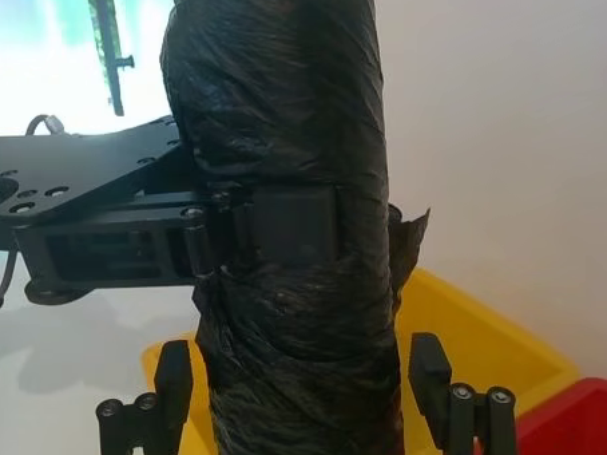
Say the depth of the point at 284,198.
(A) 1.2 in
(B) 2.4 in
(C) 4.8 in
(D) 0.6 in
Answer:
(C)
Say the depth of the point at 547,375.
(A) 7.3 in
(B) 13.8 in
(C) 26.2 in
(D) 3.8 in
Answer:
(B)
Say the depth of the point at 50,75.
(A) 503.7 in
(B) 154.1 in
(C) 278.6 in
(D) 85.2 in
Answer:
(D)
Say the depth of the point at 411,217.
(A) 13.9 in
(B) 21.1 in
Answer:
(B)
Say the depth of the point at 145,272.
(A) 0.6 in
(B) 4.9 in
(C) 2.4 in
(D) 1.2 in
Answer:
(B)
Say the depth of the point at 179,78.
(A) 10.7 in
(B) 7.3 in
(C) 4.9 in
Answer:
(C)
